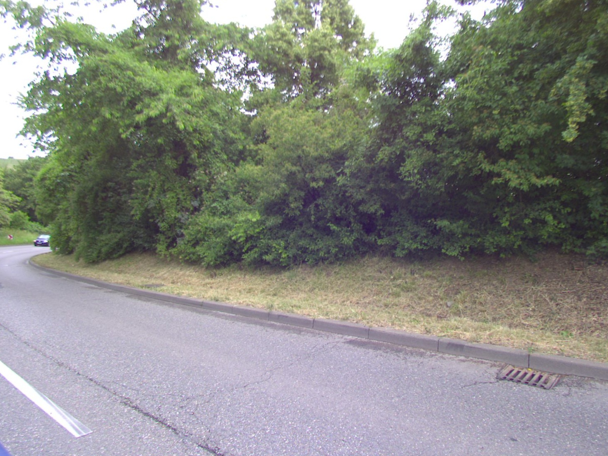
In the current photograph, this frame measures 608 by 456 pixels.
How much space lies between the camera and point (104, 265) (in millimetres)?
17881

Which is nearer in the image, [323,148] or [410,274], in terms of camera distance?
[410,274]

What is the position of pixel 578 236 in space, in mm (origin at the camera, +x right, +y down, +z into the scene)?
(4483, 137, 6718)

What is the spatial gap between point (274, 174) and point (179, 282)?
16.3 ft

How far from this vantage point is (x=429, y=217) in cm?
818

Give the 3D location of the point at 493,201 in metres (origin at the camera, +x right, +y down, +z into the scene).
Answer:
(3.38, -0.45, 7.31)

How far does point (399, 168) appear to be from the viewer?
322 inches

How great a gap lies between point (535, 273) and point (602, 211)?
4.23ft

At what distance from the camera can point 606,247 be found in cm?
623

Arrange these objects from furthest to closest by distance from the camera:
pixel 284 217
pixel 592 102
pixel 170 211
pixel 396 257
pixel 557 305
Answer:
pixel 170 211
pixel 284 217
pixel 396 257
pixel 557 305
pixel 592 102

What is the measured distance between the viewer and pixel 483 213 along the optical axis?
768cm

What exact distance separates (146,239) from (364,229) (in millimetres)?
9665

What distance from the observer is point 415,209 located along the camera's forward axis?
8168mm

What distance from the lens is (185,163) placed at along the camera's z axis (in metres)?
14.6

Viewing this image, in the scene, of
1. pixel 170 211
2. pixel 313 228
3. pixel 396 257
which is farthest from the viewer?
pixel 170 211

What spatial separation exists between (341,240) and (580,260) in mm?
4446

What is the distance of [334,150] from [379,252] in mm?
2346

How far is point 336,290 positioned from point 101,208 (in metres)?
14.0

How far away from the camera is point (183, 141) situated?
521 inches

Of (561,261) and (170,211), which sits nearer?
(561,261)

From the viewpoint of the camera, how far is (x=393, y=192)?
869 centimetres

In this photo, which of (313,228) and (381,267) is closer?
(381,267)

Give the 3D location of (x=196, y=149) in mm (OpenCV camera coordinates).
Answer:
(-3432, -2448, 13168)
